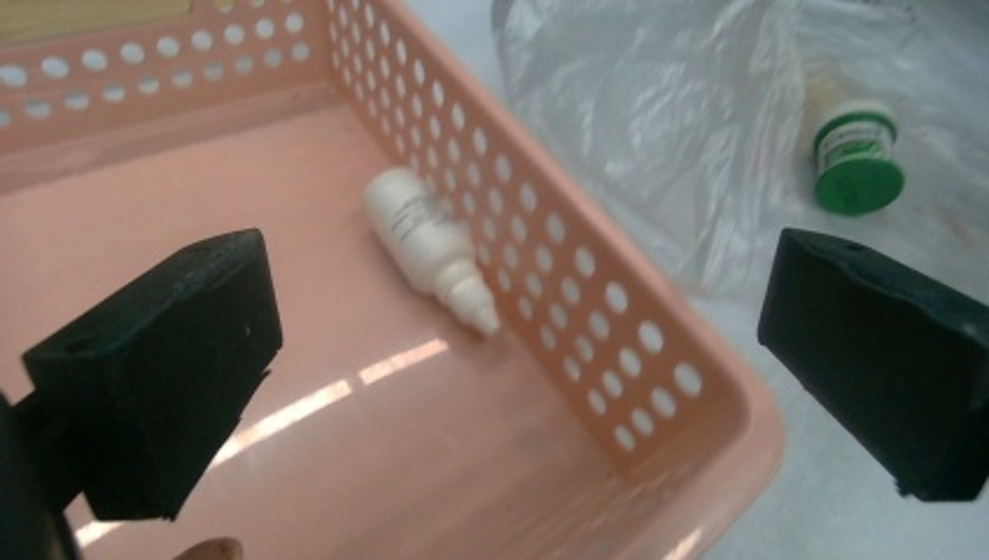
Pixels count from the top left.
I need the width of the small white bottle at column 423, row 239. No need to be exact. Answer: The small white bottle at column 423, row 239: about 3 centimeters.
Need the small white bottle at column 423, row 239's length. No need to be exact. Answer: I'd put the small white bottle at column 423, row 239 at 8 centimeters.
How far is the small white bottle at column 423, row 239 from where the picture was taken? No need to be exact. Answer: I'd say 20 centimeters.
